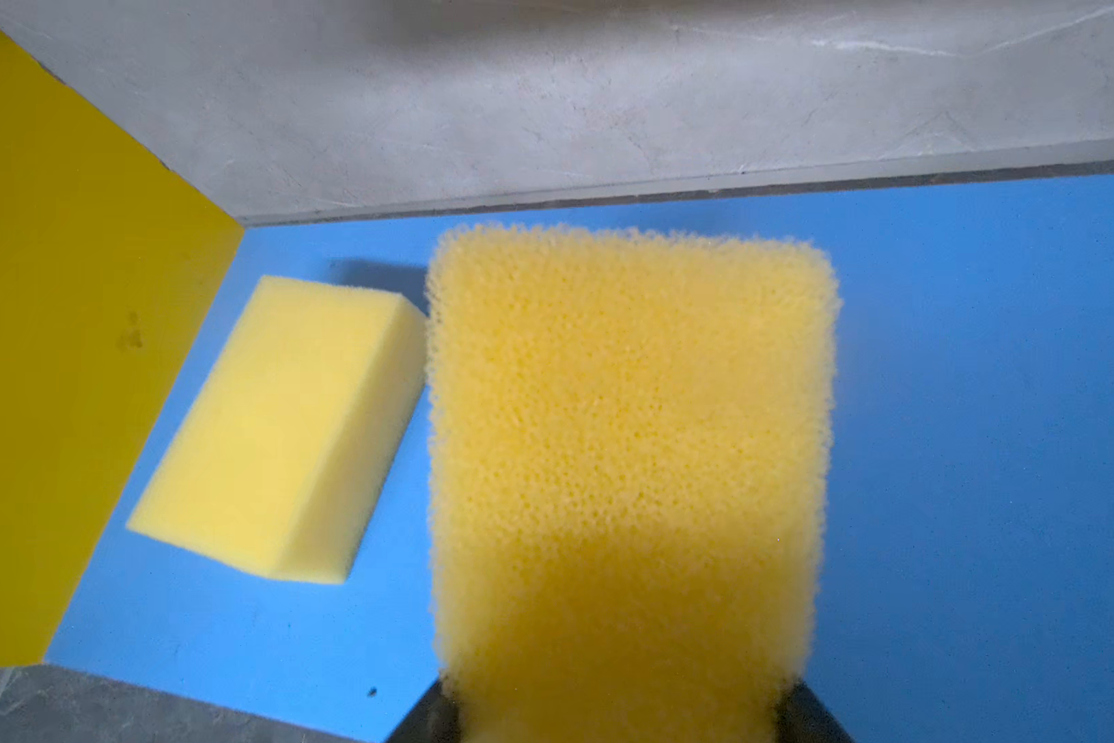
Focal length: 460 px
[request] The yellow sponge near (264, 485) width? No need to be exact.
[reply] about 0.08 metres
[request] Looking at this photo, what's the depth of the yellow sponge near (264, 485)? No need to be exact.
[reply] about 0.16 metres
